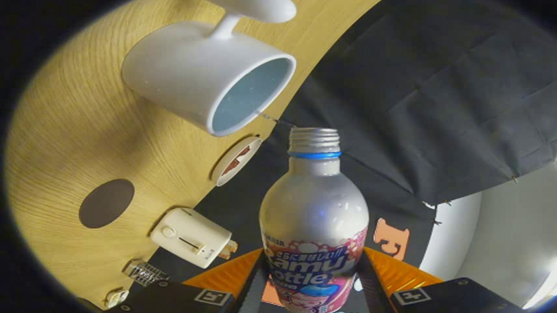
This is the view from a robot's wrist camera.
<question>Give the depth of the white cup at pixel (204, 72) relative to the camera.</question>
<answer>~9.0 centimetres</answer>
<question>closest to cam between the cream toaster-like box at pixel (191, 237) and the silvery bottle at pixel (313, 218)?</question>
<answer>the silvery bottle</answer>
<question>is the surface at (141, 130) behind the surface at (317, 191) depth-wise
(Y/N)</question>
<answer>Y</answer>
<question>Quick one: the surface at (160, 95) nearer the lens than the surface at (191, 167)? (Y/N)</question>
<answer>Y</answer>
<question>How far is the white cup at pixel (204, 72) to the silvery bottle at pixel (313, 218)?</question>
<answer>~9.5 centimetres</answer>
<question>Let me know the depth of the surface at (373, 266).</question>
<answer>~9.6 centimetres</answer>
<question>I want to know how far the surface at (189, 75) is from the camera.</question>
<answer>~9.1 centimetres</answer>
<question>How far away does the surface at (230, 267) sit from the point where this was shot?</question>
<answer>~10.7 centimetres</answer>
